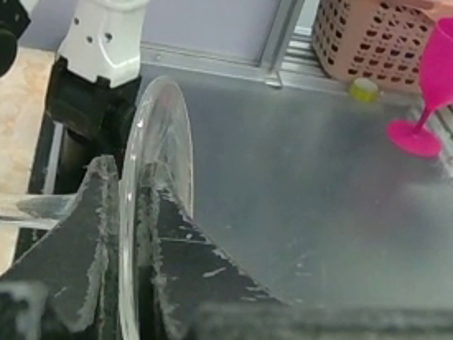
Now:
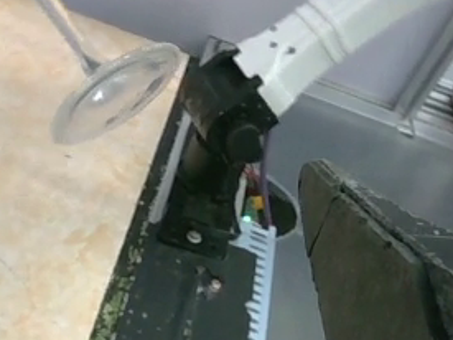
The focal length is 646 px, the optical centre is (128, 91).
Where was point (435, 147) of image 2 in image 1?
[304, 93]
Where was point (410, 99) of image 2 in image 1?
[273, 53]
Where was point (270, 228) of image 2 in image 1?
hidden
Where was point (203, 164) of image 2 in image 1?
[79, 157]
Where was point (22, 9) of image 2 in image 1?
out of view
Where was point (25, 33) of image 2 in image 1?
out of view
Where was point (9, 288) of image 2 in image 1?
out of view
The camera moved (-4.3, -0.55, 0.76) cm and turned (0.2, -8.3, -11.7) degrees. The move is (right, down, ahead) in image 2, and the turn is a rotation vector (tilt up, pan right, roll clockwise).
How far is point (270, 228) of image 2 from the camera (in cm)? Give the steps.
Match in image 1: hidden, so can't triangulate
Estimated depth ≈ 66.9 cm
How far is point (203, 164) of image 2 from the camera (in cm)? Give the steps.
Match in image 1: (79, 157)
Lens distortion: small
With the camera's turn undone = (79, 157) rotated by (-0.2, 8.3, 11.7) degrees = (160, 157)
Disparity in x = 160 − 203 = -43 px
Pixels from centre = 160 − 128 = 32 px
Depth = (focal length × move right − pixels from centre × move ahead) ÷ disparity = (646 × (-4.3) − 32 × 0.76) ÷ (-43) = (-2777.8 − 24.32) ÷ (-43) = -2802.12 ÷ (-43) = 65.2 cm
